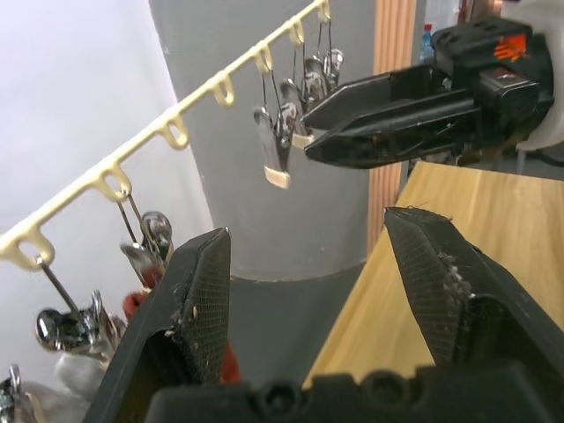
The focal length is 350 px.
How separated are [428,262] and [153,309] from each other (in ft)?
0.190

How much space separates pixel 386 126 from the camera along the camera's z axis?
132 millimetres

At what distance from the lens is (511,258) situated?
38.6 centimetres

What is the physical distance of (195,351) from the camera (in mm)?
67

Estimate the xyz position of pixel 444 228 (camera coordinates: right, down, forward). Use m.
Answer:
(0.037, 0.004, 0.081)

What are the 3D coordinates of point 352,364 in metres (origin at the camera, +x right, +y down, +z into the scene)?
(0.060, 0.138, 0.313)

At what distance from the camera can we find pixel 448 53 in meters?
0.146

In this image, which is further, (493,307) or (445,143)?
(445,143)

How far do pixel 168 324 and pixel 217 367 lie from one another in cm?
2.2

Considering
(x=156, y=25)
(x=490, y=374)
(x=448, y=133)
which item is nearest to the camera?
(x=490, y=374)

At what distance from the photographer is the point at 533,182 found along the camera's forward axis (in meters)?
0.492

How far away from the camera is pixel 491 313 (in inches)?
2.49

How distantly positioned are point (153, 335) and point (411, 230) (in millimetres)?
62

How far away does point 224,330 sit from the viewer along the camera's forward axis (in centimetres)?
8.7

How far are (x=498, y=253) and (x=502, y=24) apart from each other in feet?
1.045

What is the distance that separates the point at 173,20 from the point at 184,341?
3.030ft

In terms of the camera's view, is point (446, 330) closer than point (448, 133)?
Yes

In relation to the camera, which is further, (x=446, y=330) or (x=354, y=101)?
(x=354, y=101)

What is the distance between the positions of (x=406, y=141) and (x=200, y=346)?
0.341 feet

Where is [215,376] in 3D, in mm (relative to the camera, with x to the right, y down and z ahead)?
(-16, 37, 77)

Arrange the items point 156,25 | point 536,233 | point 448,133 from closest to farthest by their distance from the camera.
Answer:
point 448,133
point 536,233
point 156,25

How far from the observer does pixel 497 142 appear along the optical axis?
0.459 ft

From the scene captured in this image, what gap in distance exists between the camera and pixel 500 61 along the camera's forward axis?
13.4cm
